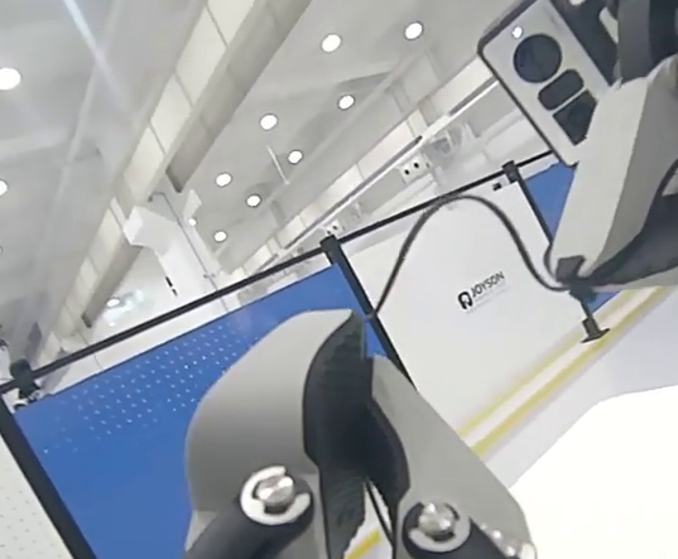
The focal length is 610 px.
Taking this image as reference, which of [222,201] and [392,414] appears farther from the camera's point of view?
[222,201]

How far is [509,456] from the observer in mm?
2361

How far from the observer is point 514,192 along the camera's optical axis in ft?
11.295

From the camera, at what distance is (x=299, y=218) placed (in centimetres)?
630.1

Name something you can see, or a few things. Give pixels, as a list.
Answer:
- strap (470,197)

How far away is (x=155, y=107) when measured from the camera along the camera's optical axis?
18.076ft

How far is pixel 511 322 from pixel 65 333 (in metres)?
5.112

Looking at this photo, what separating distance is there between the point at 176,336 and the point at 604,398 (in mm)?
1744

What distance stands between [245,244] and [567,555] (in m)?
6.075

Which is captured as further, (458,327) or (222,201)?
(222,201)

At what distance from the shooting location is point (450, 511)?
84mm

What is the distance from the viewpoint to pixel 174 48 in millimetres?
5125

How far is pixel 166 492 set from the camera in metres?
1.989

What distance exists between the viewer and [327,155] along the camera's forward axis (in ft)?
20.563

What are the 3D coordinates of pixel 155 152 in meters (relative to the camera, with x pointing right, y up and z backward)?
(-1.671, 1.159, -5.721)

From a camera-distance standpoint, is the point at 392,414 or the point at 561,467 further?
the point at 561,467

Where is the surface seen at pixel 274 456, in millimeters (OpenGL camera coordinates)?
(-11, -29, -97)

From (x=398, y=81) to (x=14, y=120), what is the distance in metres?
3.350
